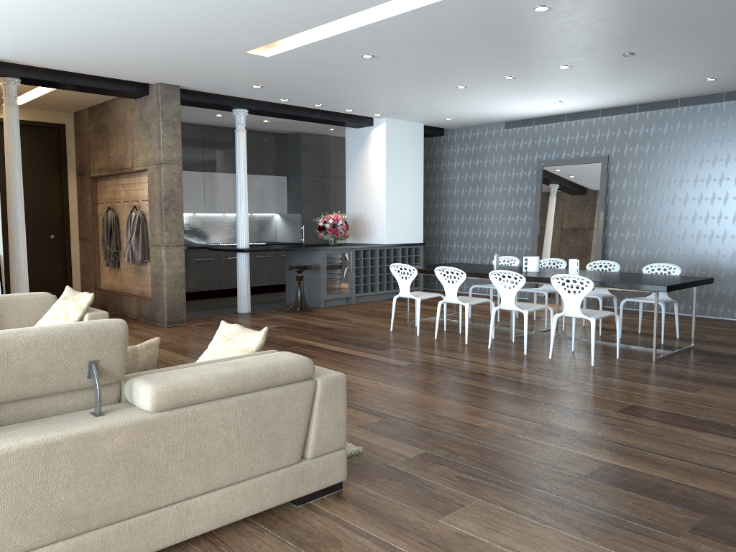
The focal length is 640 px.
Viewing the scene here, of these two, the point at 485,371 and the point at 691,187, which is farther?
the point at 691,187

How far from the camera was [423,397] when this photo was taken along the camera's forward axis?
4790mm

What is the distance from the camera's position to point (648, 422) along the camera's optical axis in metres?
4.20

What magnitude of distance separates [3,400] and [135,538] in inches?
27.7

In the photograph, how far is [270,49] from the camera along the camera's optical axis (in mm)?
6470

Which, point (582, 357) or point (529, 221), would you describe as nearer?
point (582, 357)

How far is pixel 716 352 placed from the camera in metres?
6.39

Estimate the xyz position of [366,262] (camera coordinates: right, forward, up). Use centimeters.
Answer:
(-2, 1044, 22)

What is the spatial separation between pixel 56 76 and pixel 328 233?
4376 mm

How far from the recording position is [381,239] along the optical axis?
1060 cm

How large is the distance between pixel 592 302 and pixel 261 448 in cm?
788

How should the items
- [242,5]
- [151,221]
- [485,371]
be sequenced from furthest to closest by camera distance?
[151,221], [485,371], [242,5]

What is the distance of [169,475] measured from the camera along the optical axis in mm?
2489

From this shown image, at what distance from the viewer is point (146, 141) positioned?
805 cm

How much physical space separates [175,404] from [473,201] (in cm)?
949

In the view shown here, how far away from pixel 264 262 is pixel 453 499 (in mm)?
8963

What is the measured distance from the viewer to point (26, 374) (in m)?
2.28

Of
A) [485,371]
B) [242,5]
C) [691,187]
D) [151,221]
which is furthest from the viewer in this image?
[691,187]

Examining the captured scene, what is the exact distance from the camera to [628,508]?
2.94 metres

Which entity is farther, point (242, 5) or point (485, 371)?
point (485, 371)

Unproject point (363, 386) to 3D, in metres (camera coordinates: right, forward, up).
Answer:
(-0.04, 5.13, -0.89)

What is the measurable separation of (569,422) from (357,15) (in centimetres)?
376

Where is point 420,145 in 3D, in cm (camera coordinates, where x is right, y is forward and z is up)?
(90, 1097, 225)
